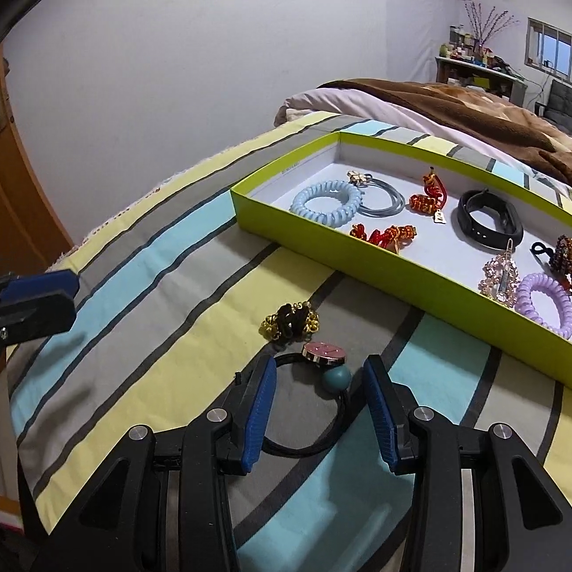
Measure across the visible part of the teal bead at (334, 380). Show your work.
Actual span: about 1.3 cm
Edges: (323, 385), (351, 374)
Apparent span = sqrt((351 - 323)^2 + (385 - 374)^2) = 30 px
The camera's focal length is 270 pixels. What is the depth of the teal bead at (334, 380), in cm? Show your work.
Depth = focal length * actual span / apparent span = 270 * 1.3 / 30 = 11.7 cm
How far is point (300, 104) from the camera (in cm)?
59.5
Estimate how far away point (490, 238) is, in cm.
16.2
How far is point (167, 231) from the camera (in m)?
0.205
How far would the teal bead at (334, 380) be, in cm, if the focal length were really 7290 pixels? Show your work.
Depth = focal length * actual span / apparent span = 7290 * 1.3 / 30 = 315.9 cm
